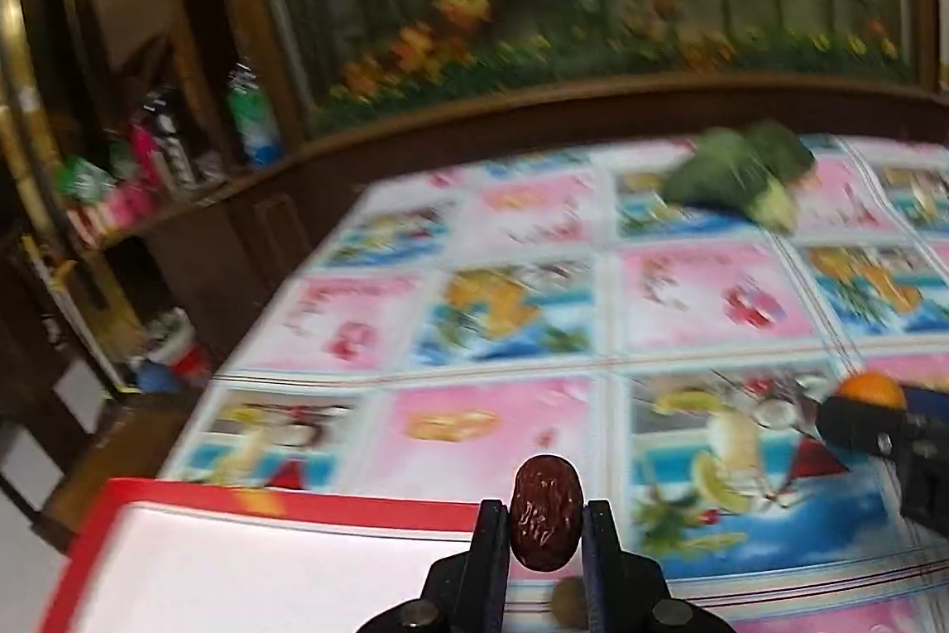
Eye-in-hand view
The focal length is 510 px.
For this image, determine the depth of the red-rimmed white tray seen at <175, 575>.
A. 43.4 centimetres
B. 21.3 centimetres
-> B
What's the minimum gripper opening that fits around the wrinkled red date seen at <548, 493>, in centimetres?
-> 1.6 centimetres
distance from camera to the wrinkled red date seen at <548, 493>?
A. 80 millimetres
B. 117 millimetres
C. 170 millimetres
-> B
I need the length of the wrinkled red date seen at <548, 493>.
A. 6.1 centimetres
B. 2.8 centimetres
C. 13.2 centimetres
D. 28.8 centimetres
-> B
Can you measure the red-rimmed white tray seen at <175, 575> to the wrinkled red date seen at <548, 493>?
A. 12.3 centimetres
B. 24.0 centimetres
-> B
